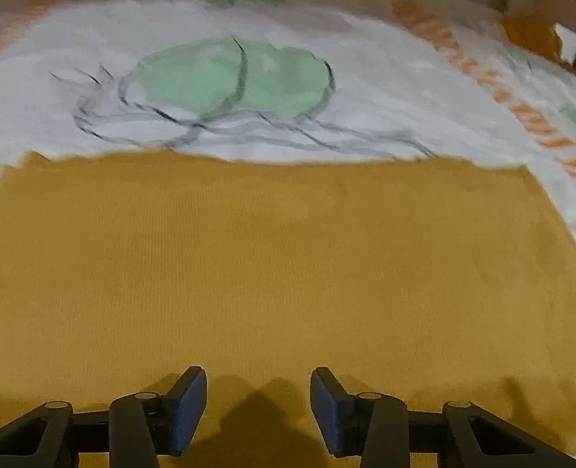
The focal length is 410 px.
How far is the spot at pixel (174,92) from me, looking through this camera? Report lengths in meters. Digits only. 0.392
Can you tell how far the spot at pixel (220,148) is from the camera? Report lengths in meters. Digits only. 0.311
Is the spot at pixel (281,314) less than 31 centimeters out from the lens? Yes.
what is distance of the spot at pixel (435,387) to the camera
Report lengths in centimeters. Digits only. 17.1
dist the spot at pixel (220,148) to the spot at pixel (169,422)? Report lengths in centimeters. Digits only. 25.0
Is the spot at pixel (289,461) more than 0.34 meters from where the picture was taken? No.
